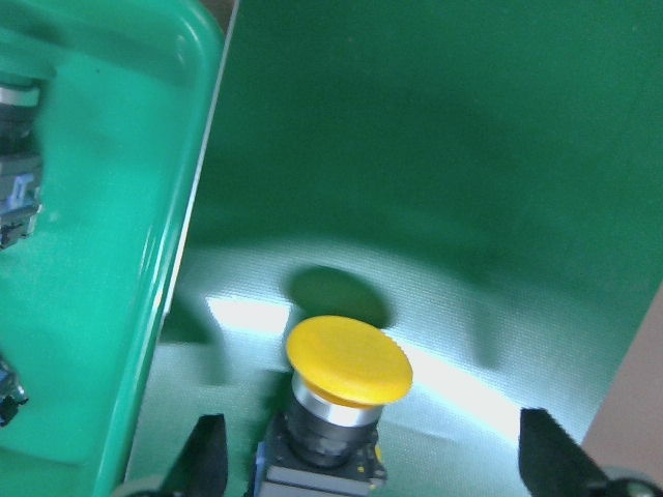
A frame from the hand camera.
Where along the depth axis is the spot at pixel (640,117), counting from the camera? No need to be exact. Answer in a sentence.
The depth of the spot at pixel (640,117) is 14 cm.
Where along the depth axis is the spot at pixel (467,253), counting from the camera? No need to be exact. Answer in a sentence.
The depth of the spot at pixel (467,253) is 15 cm.
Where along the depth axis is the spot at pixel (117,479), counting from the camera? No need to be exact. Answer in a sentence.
The depth of the spot at pixel (117,479) is 22 cm.
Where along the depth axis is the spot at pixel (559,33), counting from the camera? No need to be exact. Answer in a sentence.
The depth of the spot at pixel (559,33) is 14 cm.
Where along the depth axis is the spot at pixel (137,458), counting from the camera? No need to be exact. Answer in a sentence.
The depth of the spot at pixel (137,458) is 17 cm.
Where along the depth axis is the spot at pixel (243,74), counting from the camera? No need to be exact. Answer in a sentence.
The depth of the spot at pixel (243,74) is 14 cm.
